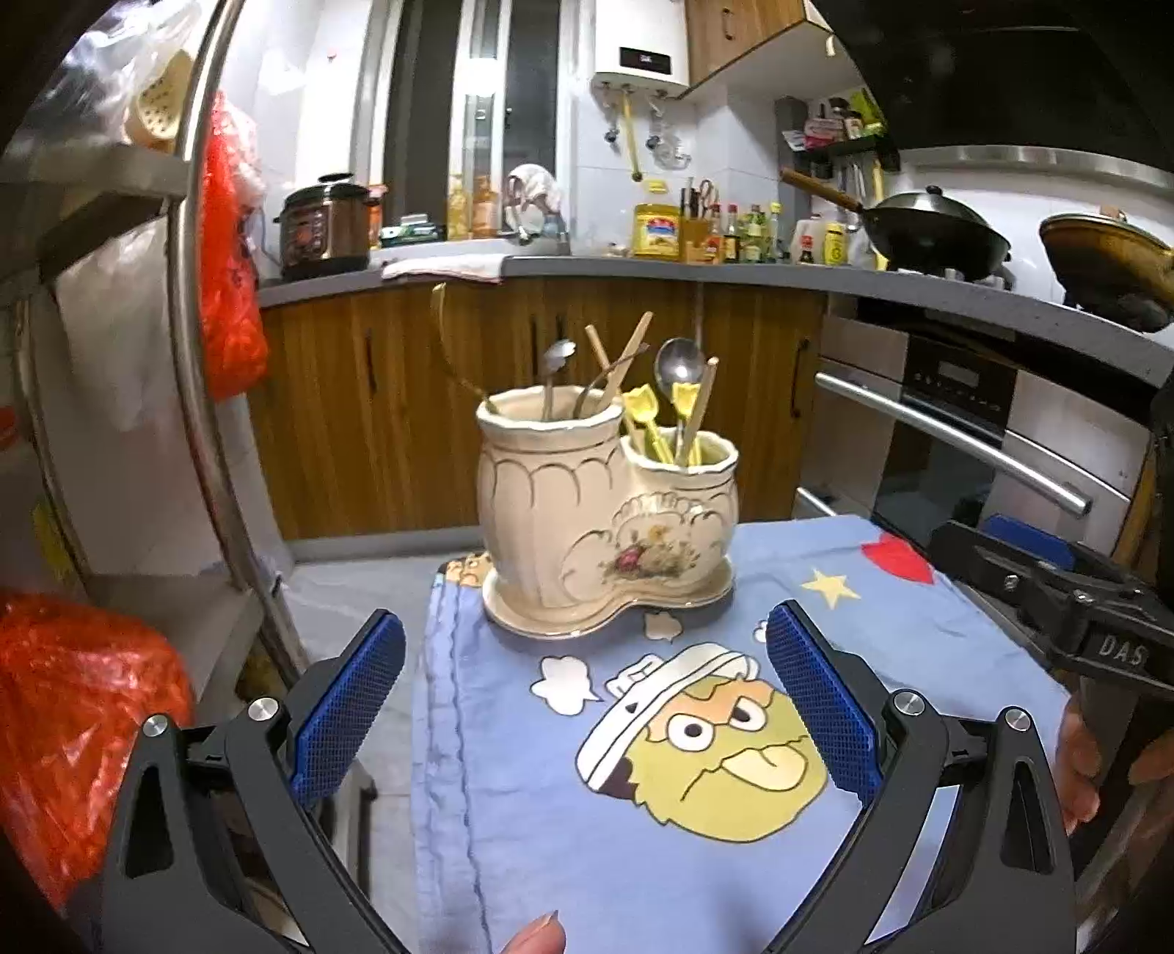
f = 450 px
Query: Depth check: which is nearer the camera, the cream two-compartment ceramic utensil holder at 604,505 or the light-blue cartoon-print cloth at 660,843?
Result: I'd say the light-blue cartoon-print cloth.
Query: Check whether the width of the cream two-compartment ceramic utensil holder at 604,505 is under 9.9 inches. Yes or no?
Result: Yes.
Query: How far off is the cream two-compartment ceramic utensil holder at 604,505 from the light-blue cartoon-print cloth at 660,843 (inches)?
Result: 7.1 inches
